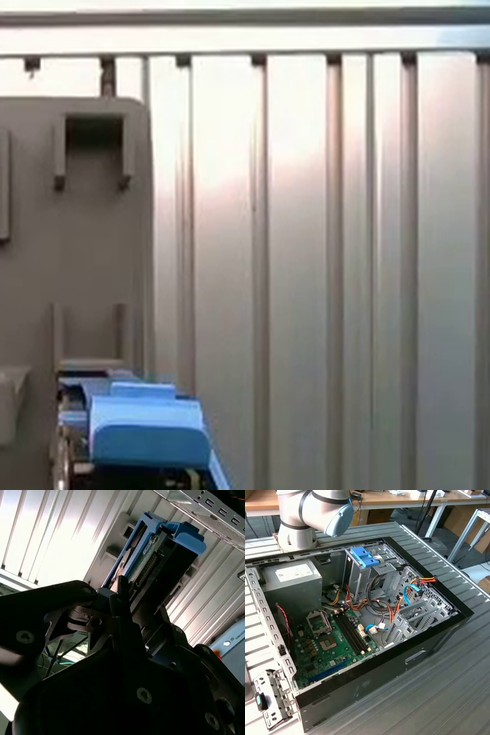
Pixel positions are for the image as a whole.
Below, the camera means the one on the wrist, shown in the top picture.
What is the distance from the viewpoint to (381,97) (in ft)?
1.640

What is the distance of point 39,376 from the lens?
448mm

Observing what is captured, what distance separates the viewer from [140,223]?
0.466 meters

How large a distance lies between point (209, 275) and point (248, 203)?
0.140 feet

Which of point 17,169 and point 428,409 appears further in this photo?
point 428,409

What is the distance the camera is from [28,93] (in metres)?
0.464

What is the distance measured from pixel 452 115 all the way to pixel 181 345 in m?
0.187

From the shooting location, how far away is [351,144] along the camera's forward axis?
49.5cm

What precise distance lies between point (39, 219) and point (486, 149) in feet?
0.787

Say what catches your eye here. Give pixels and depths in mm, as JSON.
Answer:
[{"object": "ribbed bench", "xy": [482, 367], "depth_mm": 499}]

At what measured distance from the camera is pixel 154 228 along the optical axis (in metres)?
0.470

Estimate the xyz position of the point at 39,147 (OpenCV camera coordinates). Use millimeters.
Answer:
(-106, -51, 456)

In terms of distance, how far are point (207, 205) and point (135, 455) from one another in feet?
1.181

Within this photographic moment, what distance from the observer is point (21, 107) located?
455mm

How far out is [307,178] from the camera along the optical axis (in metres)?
0.489

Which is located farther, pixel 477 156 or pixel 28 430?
pixel 477 156

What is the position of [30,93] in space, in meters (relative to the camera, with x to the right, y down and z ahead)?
(-0.112, -0.079, 0.465)
